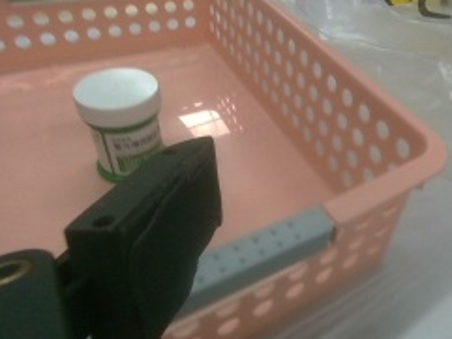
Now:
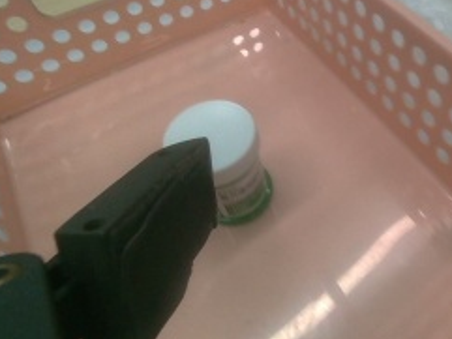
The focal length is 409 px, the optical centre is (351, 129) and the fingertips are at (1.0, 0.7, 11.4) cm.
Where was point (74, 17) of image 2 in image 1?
[31, 8]
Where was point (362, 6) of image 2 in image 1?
[281, 34]
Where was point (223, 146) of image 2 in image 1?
[117, 94]
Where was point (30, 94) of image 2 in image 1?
out of view
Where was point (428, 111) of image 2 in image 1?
[318, 116]
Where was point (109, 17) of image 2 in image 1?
[63, 16]
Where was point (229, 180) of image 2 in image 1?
[120, 126]
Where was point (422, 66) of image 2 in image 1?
[319, 78]
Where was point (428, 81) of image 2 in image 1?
[322, 91]
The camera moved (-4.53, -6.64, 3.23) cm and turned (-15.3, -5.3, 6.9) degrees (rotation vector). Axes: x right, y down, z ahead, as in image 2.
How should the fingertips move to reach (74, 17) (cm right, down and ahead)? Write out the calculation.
Match in image 1: (31, 8)
Lens distortion: small
Without the rotation = (31, 8) rotated by (15.3, 5.3, -6.9) degrees = (40, -69)
Parallax in y = -69 - 17 = -86 px
Pixels from centre = -69 - 129 = -198 px
Depth = (focal length × move down - pixels from centre × move ahead) / parallax = (409 × (-6.64) - (-198) × 3.23) / (-86) = (-2715.76 - (-639.54)) / (-86) = -2076.22 / (-86) = 24.1 cm
Right of the camera ≈ -16.5 cm
Down from the camera ≈ -6.7 cm
Offset = (right, down, depth) - fingertips = (-16.5, -6.7, 24.1) - (1.0, 0.7, 11.4) = (-17.5, -7.4, 12.7) cm
If I closed now, would that point be between the fingertips? no
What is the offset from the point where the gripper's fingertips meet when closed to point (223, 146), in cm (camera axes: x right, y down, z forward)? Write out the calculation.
Match in image 1: (117, 94)
Lens distortion: small
Without the rotation = (117, 94) rotated by (15.3, 5.3, -6.9) degrees = (146, 11)
Parallax in y = 11 - 146 = -135 px
Pixels from centre = 11 - 129 = -118 px
Depth = (focal length × move down - pixels from centre × move ahead) / parallax = (409 × (-6.64) - (-118) × 3.23) / (-135) = (-2715.76 - (-381.14)) / (-135) = -2334.62 / (-135) = 17.3 cm
Right of the camera = (x - centre x) × depth / focal length = (223 - 351) × 17.3 / 409 = -5.4 cm
Down from the camera = (y - centre y) × depth / focal length = (146 - 129) × 17.3 / 409 = 0.7 cm
Offset = (right, down, depth) - fingertips = (-5.4, 0.7, 17.3) - (1.0, 0.7, 11.4) = (-6.4, 0.0, 5.9) cm
If I closed now, would that point be between the fingertips? no
